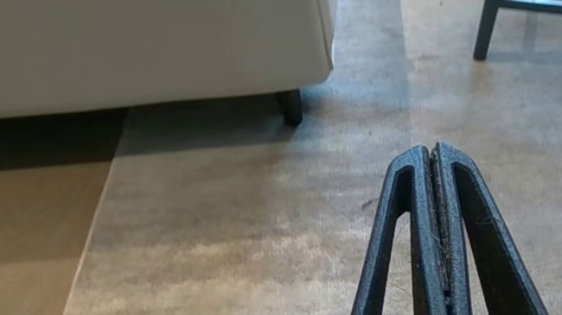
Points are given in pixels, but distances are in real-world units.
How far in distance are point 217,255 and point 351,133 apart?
32.5cm

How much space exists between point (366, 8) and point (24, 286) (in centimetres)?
86.5

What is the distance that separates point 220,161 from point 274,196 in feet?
0.454

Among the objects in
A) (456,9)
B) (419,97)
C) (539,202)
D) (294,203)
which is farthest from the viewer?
(456,9)

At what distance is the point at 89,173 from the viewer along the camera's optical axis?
1.108 meters

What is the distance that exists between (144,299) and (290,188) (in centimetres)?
28.8

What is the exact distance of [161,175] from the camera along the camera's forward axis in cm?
105.7

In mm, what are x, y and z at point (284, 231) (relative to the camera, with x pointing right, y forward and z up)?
(8, 916, -122)

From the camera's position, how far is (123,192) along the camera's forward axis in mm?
1051

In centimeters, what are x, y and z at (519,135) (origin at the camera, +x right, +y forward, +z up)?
(42.1, 94.0, 4.1)

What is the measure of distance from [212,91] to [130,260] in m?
0.301

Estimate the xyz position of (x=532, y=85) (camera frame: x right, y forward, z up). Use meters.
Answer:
(0.479, 1.013, 0.140)

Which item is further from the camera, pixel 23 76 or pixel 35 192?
pixel 35 192

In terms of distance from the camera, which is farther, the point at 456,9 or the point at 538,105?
the point at 456,9

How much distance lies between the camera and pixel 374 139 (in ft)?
3.303

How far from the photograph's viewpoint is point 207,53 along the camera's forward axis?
889 millimetres

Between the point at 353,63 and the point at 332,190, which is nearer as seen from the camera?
the point at 332,190

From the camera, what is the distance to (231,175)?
1.021 metres

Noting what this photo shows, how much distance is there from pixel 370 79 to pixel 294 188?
29.7 cm

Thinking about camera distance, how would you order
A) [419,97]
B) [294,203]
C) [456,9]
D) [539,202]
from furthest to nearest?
1. [456,9]
2. [419,97]
3. [294,203]
4. [539,202]

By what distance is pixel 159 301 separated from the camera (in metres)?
0.882

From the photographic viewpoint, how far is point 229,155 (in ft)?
3.459

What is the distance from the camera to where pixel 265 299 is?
0.842m
